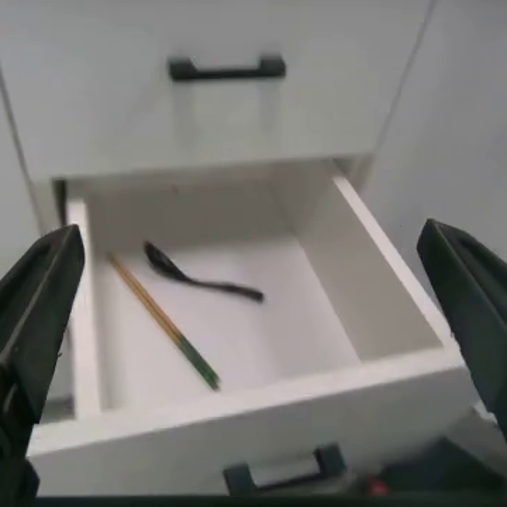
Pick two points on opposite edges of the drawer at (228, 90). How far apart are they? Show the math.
Physical size ≈ 38.9 cm
Endpoints: (7, 90), (396, 90)
Size in the image = 396 − 7 = 389 px
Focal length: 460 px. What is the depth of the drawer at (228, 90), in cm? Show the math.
Distance = focal length × physical size ÷ size in the image = 460 × 38.9 ÷ 389 = 46.0 cm
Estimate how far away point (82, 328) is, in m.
0.40
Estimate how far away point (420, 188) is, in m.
0.63
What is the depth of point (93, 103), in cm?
40.9
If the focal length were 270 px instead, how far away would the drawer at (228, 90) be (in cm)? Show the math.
Distance = focal length × physical size ÷ size in the image = 270 × 38.9 ÷ 389 = 27.0 cm
